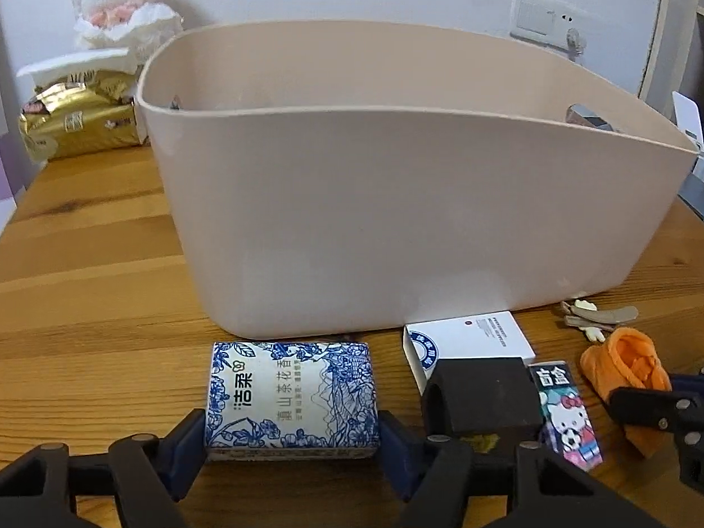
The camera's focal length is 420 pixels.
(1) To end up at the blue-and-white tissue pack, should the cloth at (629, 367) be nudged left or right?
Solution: left
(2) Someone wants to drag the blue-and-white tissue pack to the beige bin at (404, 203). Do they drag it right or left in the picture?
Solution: right
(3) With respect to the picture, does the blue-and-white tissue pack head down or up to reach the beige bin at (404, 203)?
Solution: up
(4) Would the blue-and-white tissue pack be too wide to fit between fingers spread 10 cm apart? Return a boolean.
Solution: False
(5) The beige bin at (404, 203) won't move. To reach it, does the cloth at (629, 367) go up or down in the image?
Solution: up
